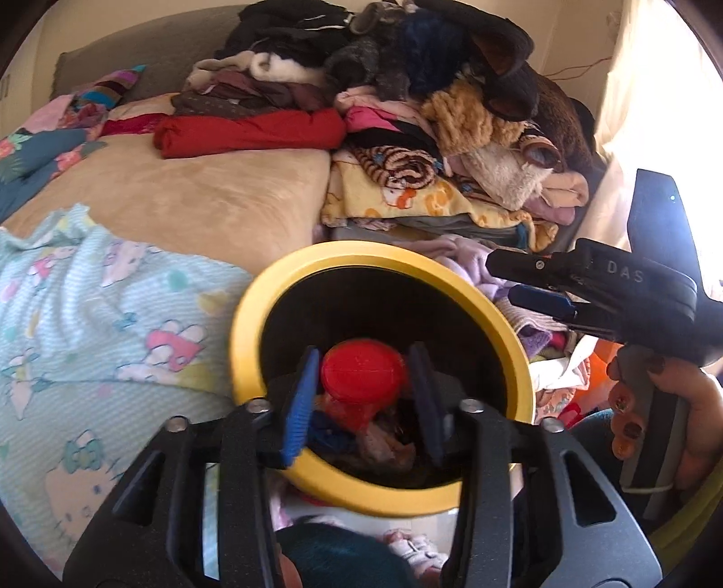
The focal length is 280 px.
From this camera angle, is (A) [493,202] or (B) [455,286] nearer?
(B) [455,286]

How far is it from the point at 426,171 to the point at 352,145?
9.41 inches

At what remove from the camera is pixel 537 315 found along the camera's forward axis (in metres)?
0.506

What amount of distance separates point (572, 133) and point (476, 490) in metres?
0.959

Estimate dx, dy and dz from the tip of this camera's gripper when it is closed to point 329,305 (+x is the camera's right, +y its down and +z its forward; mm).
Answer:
(-34, -16, 165)

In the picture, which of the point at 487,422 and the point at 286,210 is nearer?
the point at 487,422

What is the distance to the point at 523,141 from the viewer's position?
0.578 metres

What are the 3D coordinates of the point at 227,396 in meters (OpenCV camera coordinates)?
(-0.105, 0.085, 0.188)

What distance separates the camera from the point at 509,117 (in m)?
0.555

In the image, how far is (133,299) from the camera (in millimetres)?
198

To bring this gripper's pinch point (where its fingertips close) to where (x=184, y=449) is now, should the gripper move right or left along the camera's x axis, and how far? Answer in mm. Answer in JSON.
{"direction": "left", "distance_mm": 47}

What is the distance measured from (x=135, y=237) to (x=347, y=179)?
0.556 meters

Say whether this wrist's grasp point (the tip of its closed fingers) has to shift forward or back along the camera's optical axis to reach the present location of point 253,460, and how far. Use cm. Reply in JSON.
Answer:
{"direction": "back", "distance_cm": 7.7}

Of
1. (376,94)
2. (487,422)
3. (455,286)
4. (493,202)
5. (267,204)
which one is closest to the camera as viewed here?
(487,422)

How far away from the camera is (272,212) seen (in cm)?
40.9

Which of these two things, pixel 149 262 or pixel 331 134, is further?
pixel 331 134

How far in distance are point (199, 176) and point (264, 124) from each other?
0.258 meters

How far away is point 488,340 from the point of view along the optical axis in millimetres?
283

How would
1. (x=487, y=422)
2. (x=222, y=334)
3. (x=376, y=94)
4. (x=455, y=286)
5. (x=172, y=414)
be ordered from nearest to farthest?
(x=487, y=422) → (x=172, y=414) → (x=222, y=334) → (x=455, y=286) → (x=376, y=94)

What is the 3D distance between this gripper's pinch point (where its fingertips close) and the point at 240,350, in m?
0.090

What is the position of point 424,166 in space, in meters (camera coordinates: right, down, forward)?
(0.168, -0.327, 0.686)

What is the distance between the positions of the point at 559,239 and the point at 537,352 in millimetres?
568

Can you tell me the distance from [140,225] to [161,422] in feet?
1.007

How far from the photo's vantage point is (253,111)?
2.009 feet

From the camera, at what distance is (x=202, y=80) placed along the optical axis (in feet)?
1.764

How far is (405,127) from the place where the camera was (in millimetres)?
680

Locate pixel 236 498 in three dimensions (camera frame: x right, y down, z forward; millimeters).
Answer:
(-27, 45, 42)
